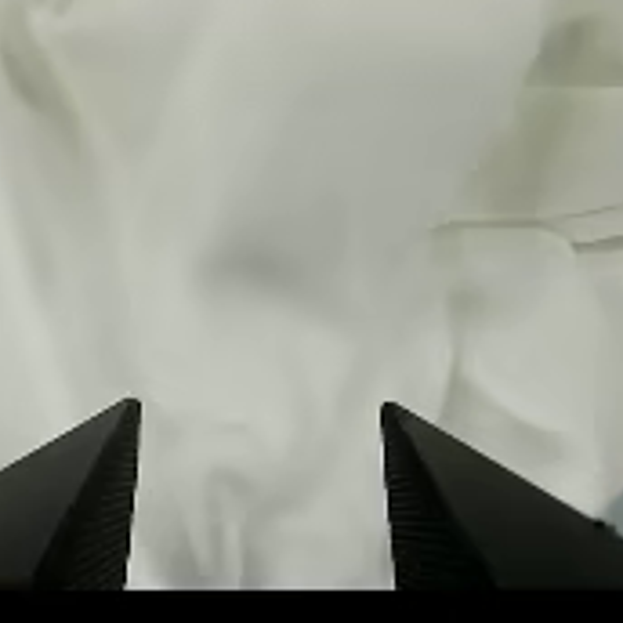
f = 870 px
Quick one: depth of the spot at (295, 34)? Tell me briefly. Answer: The spot at (295, 34) sits about 0.249 m away.
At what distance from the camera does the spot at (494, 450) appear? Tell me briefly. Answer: It's about 0.266 m away.
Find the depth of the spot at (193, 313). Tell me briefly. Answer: Depth: 0.259 m.
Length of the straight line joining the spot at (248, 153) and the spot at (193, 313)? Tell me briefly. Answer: Looks like 0.050 m.
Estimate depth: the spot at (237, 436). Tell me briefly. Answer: Somewhere near 0.262 m.
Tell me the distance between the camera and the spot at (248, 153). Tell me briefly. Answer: 0.252 m.
